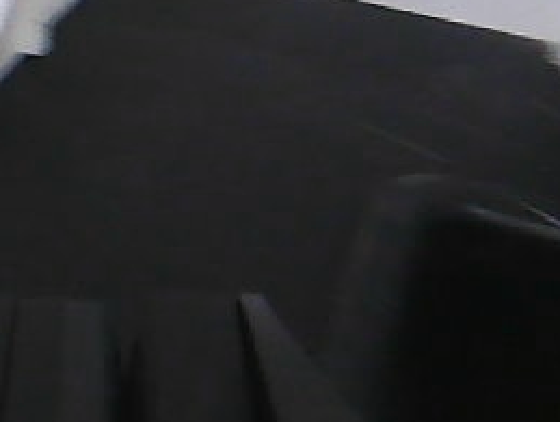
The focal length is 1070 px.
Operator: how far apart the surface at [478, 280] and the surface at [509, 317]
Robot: Approximately 1.0 inches.
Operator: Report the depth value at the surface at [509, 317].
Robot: Approximately 21.5 inches.
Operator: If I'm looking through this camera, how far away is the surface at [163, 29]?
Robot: Approximately 27.5 inches.
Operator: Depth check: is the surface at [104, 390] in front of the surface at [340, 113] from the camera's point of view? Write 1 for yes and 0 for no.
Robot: 1
